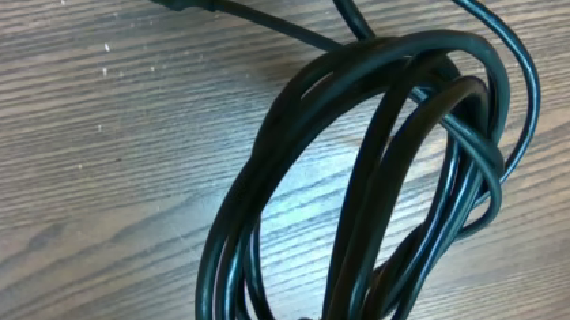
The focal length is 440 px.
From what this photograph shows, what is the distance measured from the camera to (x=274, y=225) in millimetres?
251

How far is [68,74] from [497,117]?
17.7cm

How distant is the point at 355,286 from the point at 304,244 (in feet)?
0.579

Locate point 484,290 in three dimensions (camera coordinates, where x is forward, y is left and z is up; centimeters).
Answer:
(28.8, -13.8, -9.0)

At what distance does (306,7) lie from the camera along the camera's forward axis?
0.196 meters

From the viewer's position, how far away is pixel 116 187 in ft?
0.766

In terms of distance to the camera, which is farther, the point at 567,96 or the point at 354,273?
the point at 567,96

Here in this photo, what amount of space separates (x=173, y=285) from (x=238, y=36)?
0.152m

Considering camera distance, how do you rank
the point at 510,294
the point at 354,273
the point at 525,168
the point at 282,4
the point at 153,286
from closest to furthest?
1. the point at 354,273
2. the point at 282,4
3. the point at 525,168
4. the point at 153,286
5. the point at 510,294

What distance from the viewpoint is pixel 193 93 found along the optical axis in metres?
0.212

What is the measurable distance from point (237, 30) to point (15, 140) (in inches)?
4.56

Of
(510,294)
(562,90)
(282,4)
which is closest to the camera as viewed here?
(282,4)

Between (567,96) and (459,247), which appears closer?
(567,96)

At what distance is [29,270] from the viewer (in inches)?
10.04

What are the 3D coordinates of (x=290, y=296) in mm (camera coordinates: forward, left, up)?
(278, -4, -86)

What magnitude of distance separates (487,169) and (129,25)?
156mm

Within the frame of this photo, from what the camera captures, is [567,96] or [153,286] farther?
[153,286]

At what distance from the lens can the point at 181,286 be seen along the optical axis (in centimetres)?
26.8

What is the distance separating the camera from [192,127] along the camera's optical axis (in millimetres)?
220

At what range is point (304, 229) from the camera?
253 mm

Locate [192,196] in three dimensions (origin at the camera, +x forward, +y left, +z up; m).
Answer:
(0.239, 0.048, -0.020)

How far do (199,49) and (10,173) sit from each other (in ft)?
0.367

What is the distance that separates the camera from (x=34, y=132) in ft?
0.714
